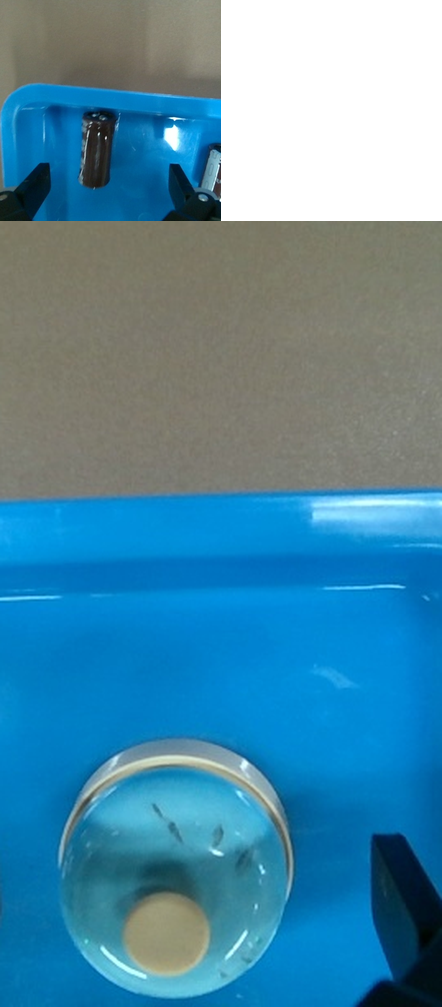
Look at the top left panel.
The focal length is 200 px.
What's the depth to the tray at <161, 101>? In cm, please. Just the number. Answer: 14.6
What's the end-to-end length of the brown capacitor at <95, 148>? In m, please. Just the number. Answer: 0.066
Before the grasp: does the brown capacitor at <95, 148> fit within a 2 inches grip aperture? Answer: yes
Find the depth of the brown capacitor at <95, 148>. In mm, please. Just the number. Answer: 157
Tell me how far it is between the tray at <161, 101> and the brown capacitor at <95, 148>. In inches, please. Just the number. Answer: 2.5
